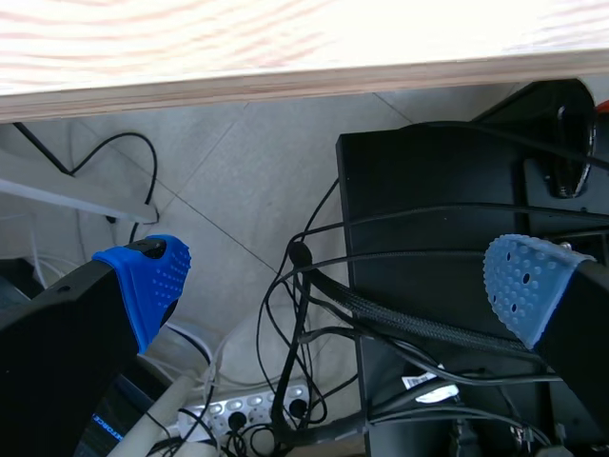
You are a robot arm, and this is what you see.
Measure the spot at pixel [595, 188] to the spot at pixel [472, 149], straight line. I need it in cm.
roughly 11.0 centimeters
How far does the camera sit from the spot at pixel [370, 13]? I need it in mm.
Roughly 98 millimeters from the viewpoint.
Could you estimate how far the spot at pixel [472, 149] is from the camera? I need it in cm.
Its depth is about 33.5 centimeters.
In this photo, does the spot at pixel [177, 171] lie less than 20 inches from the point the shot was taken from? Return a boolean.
False
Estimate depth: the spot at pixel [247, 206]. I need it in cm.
It's roughly 82.9 centimeters from the lens.
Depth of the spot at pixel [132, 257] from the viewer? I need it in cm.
I'd estimate 8.7 centimeters.
